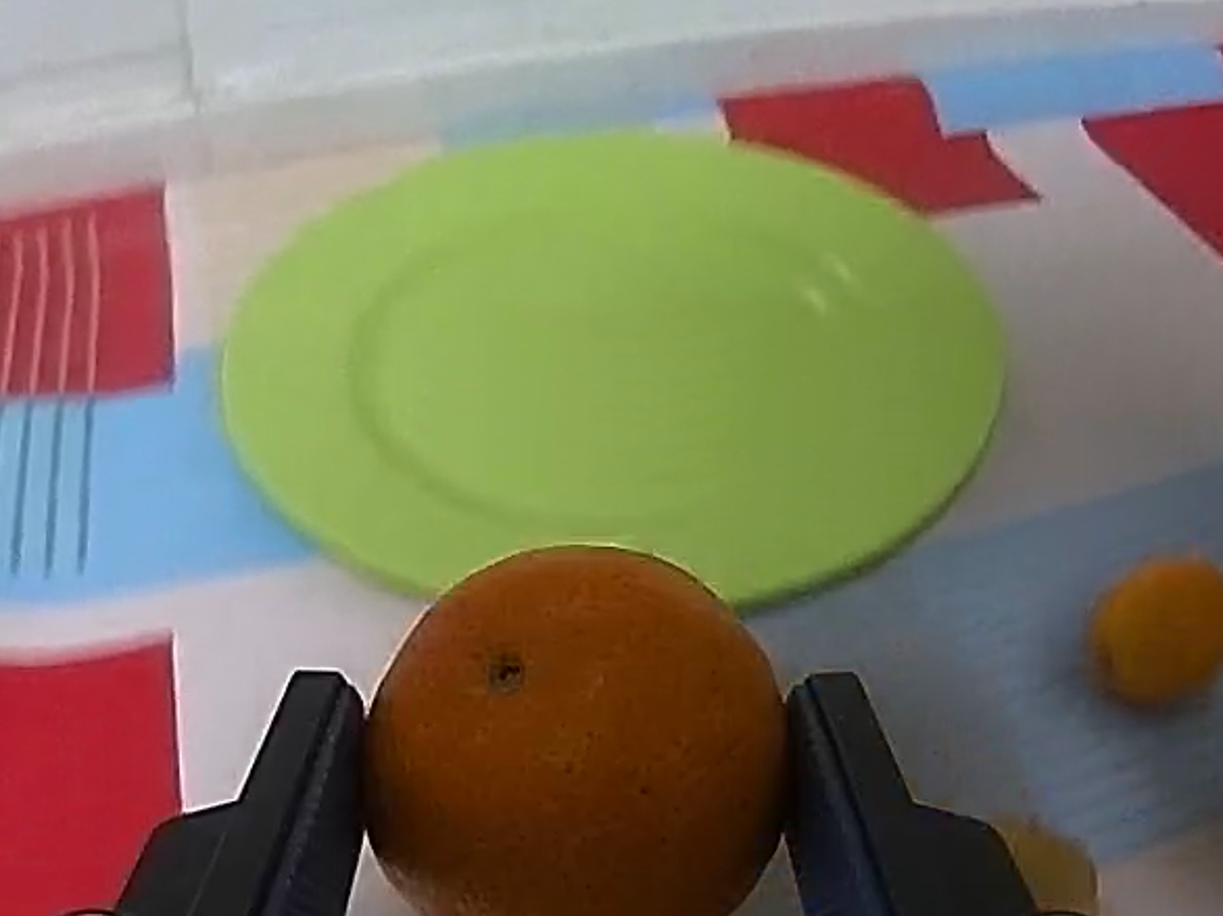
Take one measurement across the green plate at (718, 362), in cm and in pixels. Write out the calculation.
Real size ≈ 21.7 cm
Edges: (224, 354), (1002, 375)
Size in the image = √((1002 - 224)² + (375 - 354)²) = 778 px
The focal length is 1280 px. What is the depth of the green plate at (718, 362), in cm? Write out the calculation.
Distance = focal length · real size / size in the image = 1280 · 21.7 / 778 = 35.7 cm
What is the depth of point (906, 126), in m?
0.470
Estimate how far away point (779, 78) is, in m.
0.476
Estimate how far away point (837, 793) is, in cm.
9.5
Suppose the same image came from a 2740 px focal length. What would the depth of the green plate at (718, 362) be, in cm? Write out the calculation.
Distance = focal length · real size / size in the image = 2740 · 21.7 / 778 = 76.4 cm
